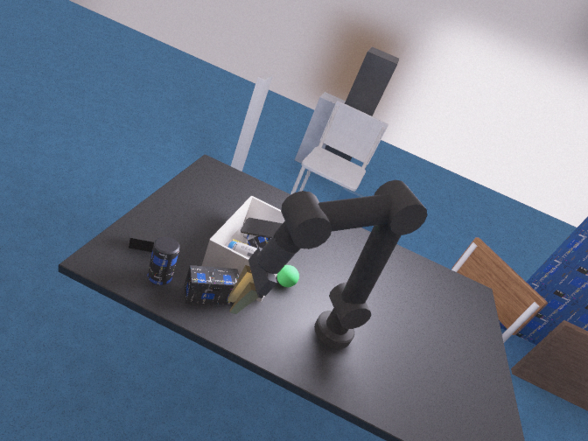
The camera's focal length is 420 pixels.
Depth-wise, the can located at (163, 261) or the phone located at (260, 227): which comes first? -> the can
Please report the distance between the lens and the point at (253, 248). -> 1.185 m
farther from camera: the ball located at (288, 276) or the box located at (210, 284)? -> the ball
